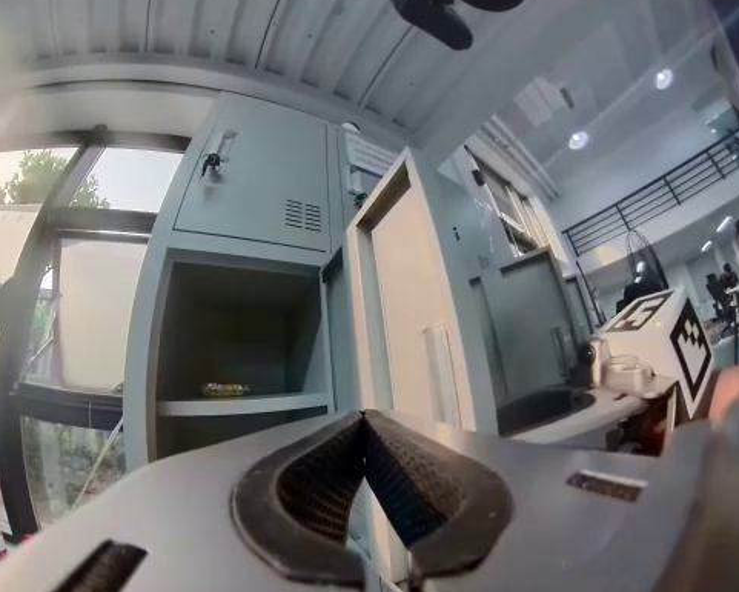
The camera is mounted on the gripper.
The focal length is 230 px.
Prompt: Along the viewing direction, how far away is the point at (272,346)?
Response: 66.8 cm

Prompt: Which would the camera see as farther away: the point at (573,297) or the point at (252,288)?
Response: the point at (573,297)

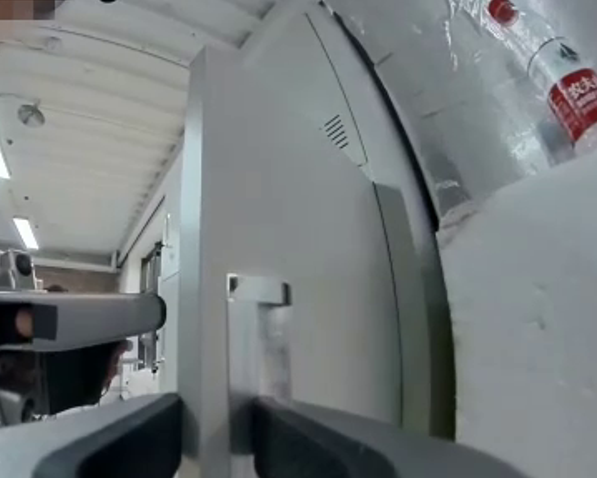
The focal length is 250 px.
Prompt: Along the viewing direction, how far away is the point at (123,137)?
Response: 184.2 cm

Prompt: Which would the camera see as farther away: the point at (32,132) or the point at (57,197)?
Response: the point at (57,197)

